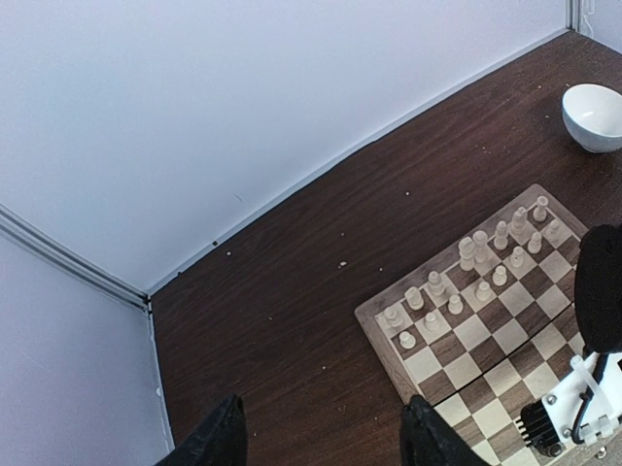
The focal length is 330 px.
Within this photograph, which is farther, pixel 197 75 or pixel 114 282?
pixel 114 282

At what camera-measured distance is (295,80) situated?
451 mm

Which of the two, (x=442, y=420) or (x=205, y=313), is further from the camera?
(x=205, y=313)

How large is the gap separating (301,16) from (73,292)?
580mm

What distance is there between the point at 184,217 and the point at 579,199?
0.620 meters

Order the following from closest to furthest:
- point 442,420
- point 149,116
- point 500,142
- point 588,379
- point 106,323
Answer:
point 442,420, point 588,379, point 149,116, point 500,142, point 106,323

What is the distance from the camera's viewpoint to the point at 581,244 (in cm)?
12.6

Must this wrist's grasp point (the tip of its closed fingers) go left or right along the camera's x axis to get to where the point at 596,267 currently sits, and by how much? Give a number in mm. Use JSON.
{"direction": "right", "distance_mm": 124}

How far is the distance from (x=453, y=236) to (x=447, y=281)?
7.6cm

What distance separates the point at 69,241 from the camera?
465 mm

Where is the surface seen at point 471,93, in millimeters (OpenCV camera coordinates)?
(276, -271, 510)

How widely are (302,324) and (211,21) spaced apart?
42.2cm

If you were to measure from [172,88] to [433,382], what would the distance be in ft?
1.596

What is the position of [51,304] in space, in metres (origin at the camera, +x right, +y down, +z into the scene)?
(-0.432, 0.099, 0.398)

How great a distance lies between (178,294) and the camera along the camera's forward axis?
21.93 inches

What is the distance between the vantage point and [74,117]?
0.345 metres

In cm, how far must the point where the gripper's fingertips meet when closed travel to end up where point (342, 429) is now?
29.0

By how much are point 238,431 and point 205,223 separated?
52.5 centimetres

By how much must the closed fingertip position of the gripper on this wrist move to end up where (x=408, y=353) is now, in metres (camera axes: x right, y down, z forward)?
(0.093, 0.065, 0.232)

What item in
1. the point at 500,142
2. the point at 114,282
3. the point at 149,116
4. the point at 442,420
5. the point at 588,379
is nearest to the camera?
the point at 442,420

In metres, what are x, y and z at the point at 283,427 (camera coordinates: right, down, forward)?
(-0.045, 0.229, 0.360)

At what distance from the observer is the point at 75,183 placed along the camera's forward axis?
409mm

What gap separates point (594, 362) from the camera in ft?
0.478

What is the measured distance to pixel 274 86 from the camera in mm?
447

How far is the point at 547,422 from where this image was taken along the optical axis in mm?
152

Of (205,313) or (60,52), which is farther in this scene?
(205,313)

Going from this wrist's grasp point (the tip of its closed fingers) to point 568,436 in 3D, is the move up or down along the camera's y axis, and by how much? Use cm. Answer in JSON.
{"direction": "down", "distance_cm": 6.7}
